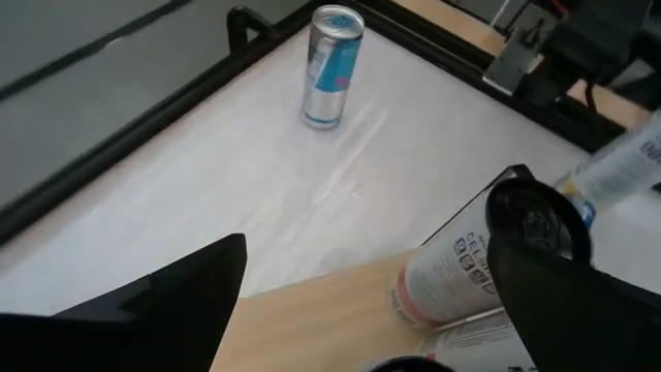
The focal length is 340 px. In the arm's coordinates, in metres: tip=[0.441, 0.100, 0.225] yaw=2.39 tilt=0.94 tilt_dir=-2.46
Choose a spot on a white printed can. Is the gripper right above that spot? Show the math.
White printed can: at (480, 346)
Where the gripper would land: (305, 336)
Gap right in the image ~ 0.084 m
Gap up in the image ~ -0.018 m
Image right, in the arm's axes = (cos(yaw), sin(yaw)) = (cos(2.39), sin(2.39)) = (-0.731, 0.683)
Image up, in the arm's axes = (-sin(yaw), cos(yaw)) = (-0.683, -0.731)
Move = gap right * image right + gap up * image up = 0.084 * (-0.731, 0.683) + (-0.018) * (-0.683, -0.731) = (-0.049, 0.071) m
New position = tip + move = (0.441, 0.100) + (-0.049, 0.071) = (0.392, 0.171) m
Length of the move = sqrt((-0.049)**2 + 0.071**2) = 0.086 m
Lined up (within 0.02 m)? 0.086 >= 0.02, so no
